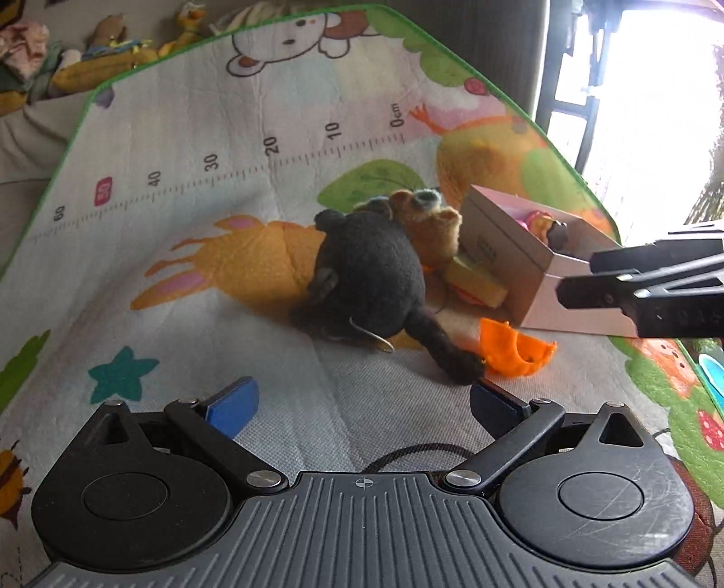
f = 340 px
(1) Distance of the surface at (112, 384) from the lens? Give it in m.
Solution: Roughly 0.138 m.
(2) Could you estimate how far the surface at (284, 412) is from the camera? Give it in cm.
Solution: Roughly 15.6 cm.
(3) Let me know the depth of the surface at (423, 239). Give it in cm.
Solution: Roughly 25.0 cm.
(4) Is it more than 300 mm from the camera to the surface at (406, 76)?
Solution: Yes.
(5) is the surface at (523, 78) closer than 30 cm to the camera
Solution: No.
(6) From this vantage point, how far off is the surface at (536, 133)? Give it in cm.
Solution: Roughly 46.0 cm.
